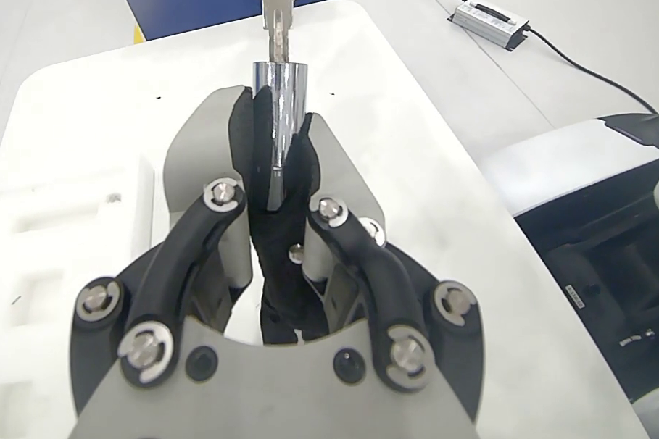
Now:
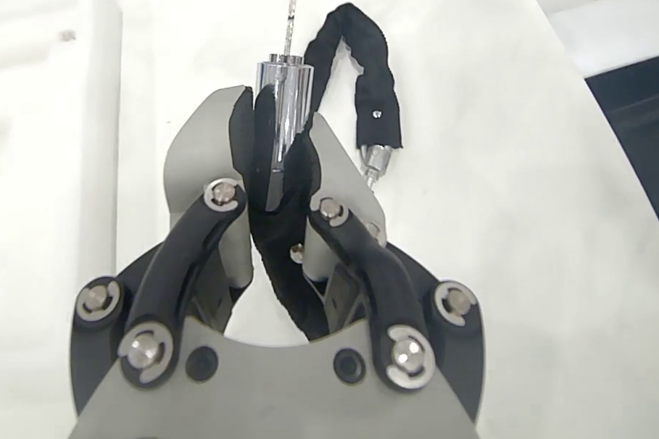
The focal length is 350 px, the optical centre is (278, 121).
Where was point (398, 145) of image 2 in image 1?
hidden
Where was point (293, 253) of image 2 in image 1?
on the gripper
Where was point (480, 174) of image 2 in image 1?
hidden
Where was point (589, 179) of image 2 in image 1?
[533, 309]
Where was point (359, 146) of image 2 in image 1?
hidden
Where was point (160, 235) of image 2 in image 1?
hidden
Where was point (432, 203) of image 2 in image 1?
hidden
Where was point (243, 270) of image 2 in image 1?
on the gripper
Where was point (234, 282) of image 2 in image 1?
on the gripper
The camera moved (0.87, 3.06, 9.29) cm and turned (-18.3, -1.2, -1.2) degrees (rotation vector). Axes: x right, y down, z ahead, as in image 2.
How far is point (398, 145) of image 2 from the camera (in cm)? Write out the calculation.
In image 1: hidden, so can't triangulate
Depth by eye ≈ 25.2 cm
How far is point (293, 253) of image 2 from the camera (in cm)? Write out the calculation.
In image 1: it moves with the camera, so can't triangulate
Depth by eye ≈ 10.8 cm
